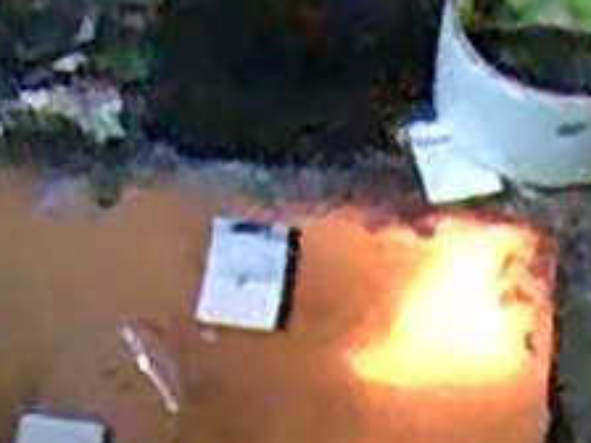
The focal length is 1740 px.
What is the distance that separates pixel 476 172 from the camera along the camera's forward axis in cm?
63.5

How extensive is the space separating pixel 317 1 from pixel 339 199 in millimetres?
90

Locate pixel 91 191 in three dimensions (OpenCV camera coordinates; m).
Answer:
(-0.076, -0.011, 0.646)

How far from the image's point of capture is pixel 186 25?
0.668 m

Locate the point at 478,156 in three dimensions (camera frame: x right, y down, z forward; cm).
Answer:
(6.6, -2.3, 63.1)

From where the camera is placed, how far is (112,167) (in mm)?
647

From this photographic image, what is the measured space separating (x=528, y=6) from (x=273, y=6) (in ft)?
0.321

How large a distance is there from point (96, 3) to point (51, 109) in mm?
47

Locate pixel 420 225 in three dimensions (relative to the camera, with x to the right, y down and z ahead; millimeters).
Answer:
(45, 1, 628)

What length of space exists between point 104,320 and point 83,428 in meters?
0.108

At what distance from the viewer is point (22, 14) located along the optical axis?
67.0 centimetres

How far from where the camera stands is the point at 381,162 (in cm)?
63.8

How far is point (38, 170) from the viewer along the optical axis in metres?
0.643

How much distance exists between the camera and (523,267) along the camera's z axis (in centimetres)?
60.6

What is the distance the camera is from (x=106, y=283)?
2.135 ft

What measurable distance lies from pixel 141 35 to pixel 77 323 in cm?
11.3

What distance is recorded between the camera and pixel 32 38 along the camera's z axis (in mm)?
662

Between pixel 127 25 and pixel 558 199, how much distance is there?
6.93 inches
